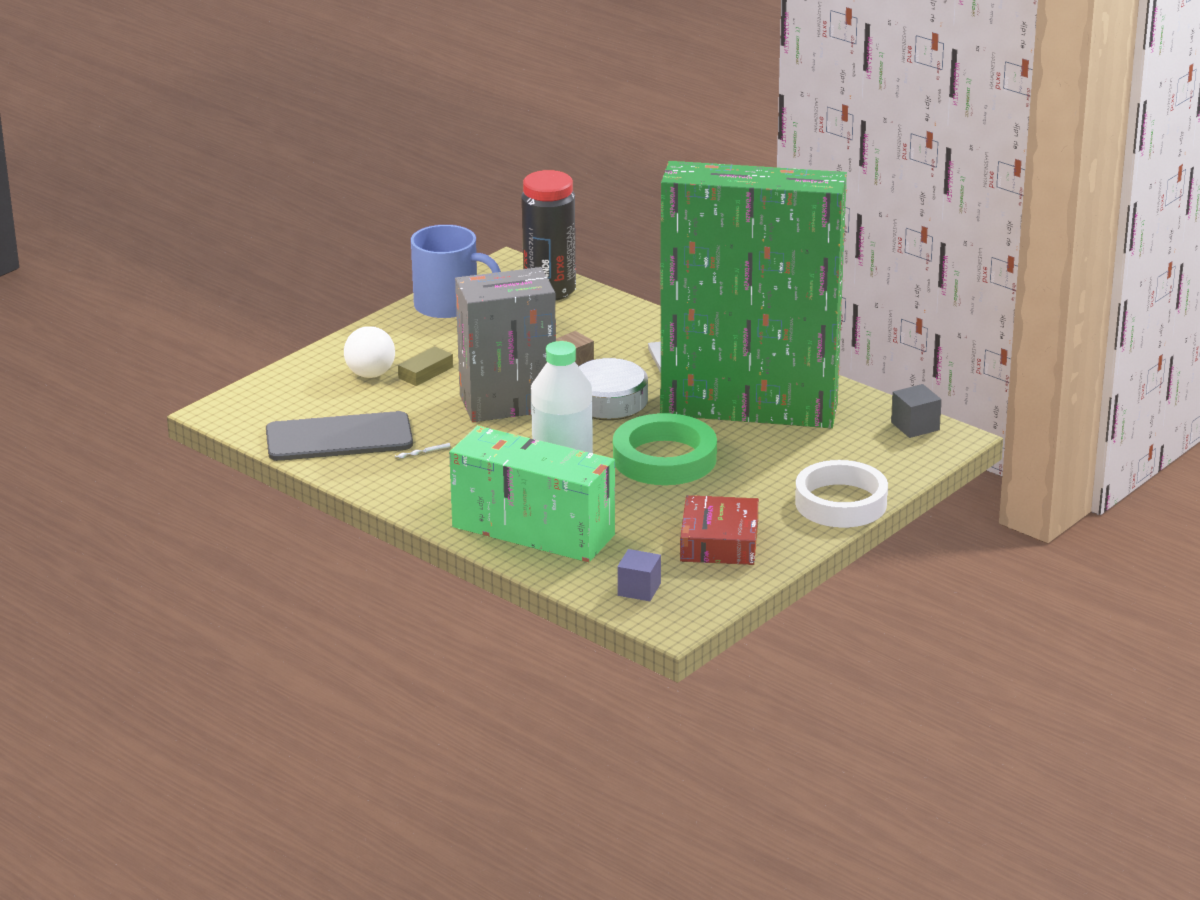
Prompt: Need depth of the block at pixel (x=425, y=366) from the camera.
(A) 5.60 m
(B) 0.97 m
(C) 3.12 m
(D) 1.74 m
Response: C

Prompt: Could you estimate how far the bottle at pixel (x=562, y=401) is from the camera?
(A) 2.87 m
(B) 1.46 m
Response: A

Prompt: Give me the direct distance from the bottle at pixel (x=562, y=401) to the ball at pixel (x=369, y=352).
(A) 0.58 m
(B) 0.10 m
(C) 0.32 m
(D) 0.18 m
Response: C

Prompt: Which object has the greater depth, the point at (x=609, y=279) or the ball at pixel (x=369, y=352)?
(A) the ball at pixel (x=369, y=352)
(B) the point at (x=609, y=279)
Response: B

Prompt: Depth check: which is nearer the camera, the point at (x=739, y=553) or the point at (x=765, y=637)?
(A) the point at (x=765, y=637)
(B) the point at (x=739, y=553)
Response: B

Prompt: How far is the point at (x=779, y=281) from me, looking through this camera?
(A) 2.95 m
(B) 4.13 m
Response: A

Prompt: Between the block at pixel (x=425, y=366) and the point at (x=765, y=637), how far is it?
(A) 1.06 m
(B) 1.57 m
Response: A

